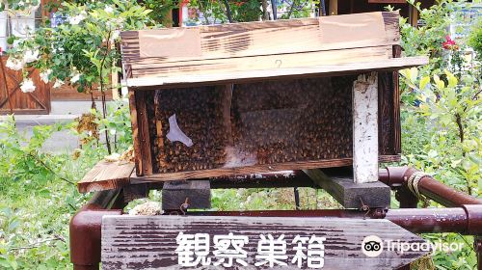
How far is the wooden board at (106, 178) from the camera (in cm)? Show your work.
Edges: (78, 181), (131, 174)
True span ≈ 14.1 cm
Span in the image = √((131 − 78)² + (181 − 174)²) = 53 px
Focal length ≈ 550 px
Distance = focal length × true span / span in the image = 550 × 14.1 / 53 = 146.3 cm
